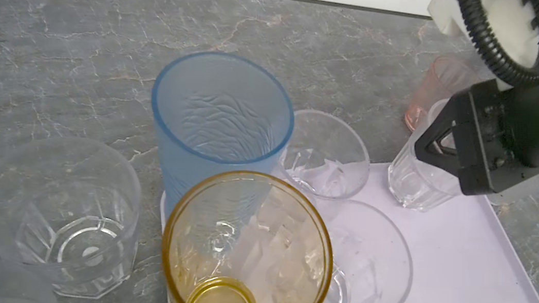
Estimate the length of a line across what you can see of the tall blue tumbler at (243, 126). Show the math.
Real size ≈ 8.1 cm
Edge pixels: (157, 137), (293, 120)
Size in pixels = √((293 − 157)² + (137 − 120)²) = 137 px
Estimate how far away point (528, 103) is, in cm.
20.6
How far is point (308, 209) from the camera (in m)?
0.19
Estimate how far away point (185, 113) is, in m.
0.23
